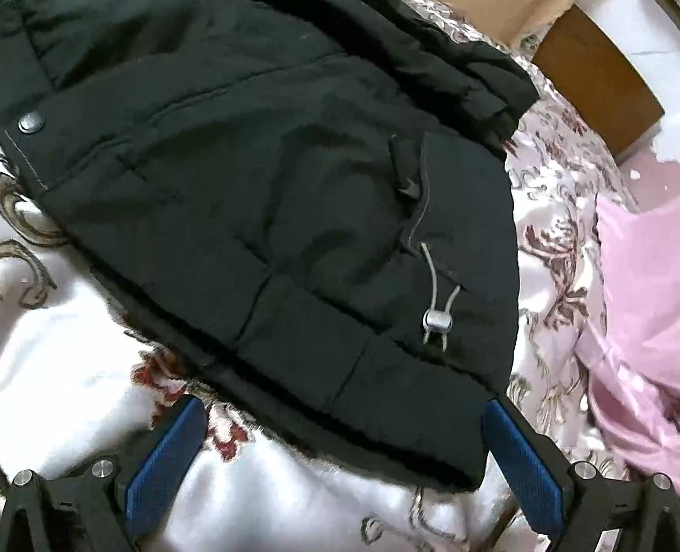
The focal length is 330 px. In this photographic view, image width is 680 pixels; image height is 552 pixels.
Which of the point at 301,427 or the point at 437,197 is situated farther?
the point at 437,197

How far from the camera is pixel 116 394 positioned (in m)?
0.093

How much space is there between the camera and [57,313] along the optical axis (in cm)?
9.6

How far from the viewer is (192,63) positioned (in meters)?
0.162

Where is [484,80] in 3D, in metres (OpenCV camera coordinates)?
(0.197, -0.275, 0.366)

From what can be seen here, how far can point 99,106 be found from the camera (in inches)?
4.69

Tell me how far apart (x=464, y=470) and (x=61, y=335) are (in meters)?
0.175

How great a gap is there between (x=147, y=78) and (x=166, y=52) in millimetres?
40

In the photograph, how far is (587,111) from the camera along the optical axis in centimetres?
120.0

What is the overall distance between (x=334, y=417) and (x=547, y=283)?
302mm

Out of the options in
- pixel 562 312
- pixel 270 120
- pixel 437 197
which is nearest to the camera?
pixel 270 120

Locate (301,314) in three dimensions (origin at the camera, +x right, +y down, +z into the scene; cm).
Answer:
(-1.6, 1.6, 13.4)

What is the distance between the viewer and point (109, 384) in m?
0.094

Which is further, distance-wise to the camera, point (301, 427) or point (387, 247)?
point (387, 247)

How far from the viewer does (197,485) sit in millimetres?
83

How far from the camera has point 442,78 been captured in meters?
0.310

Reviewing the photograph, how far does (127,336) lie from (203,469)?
63mm
